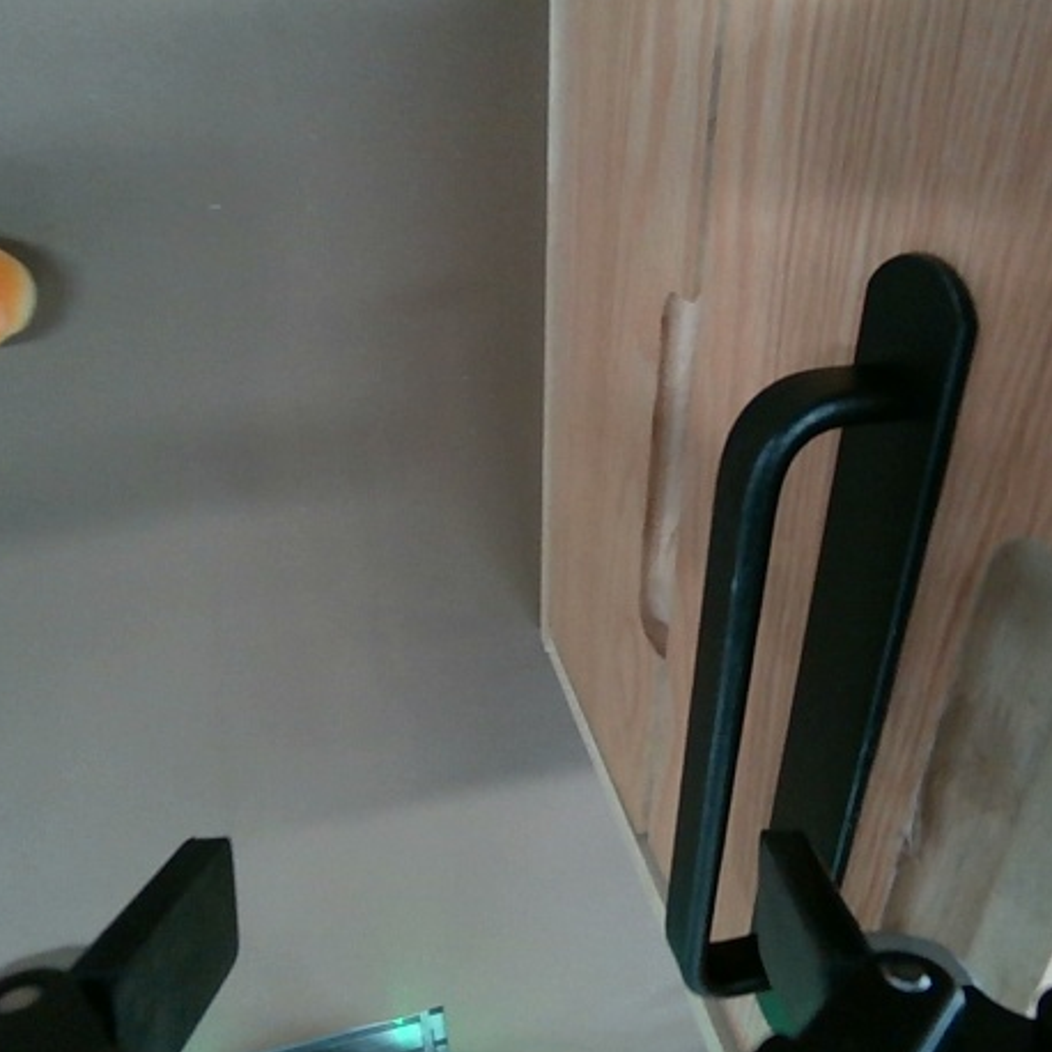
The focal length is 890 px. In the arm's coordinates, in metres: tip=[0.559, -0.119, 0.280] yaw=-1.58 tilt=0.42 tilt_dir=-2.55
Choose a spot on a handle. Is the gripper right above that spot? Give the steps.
Handle: pixel (809, 648)
Where the gripper would land: (371, 347)
Offset right in the picture ≈ 0.078 m
Offset up in the picture ≈ 0.001 m
Picture right, in the arm's axes = (cos(yaw), sin(yaw)) = (cos(-1.58), sin(-1.58)) = (-0.009, -1.000)
Picture up, in the arm's axes = (-sin(yaw), cos(yaw)) = (1.000, -0.009)
Move = offset right * picture right + offset up * picture up = 0.078 * (-0.009, -1.000) + 0.001 * (1.000, -0.009) = (0.000, -0.078) m
Target = tip + move = (0.559, -0.119) + (0.000, -0.078) = (0.559, -0.197) m
Length of the move = sqrt(0.000^2 + (-0.078)^2) = 0.078 m
Lined up (within 0.02 m)? 0.078 >= 0.02, so no
